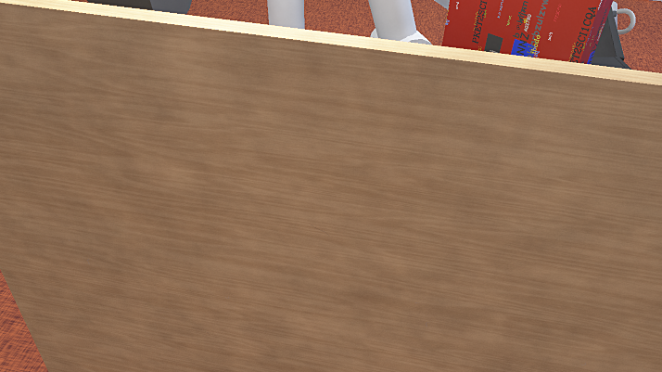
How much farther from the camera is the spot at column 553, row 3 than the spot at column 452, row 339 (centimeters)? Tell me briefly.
About 13.2 cm further away.
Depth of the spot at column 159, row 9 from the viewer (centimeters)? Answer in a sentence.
That's 62.5 cm.
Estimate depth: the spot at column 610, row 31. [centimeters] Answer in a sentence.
I'd estimate 104.5 cm.
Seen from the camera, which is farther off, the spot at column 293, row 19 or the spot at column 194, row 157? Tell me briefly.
Looks like the spot at column 293, row 19.
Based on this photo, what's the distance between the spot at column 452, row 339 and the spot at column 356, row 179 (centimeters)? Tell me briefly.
Approximately 22.2 cm.
